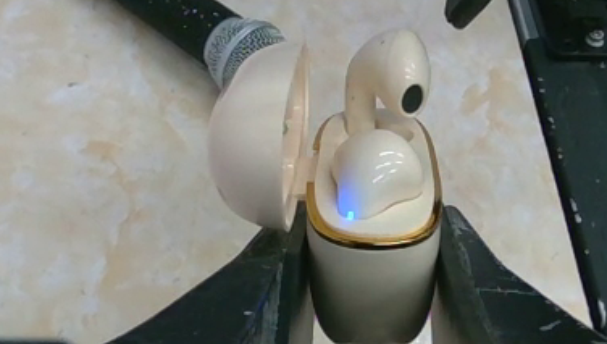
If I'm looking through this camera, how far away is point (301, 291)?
around 11.0 centimeters
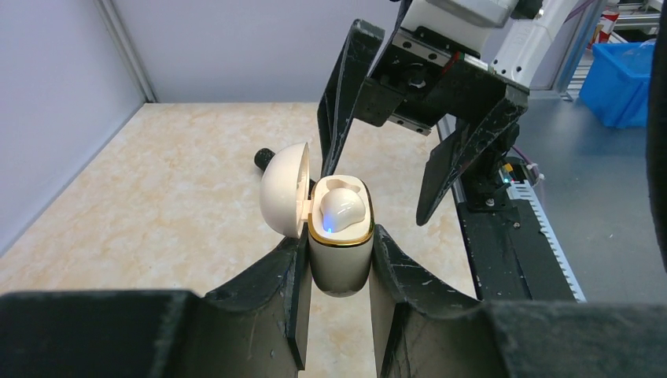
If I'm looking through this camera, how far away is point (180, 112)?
around 80.9 centimeters
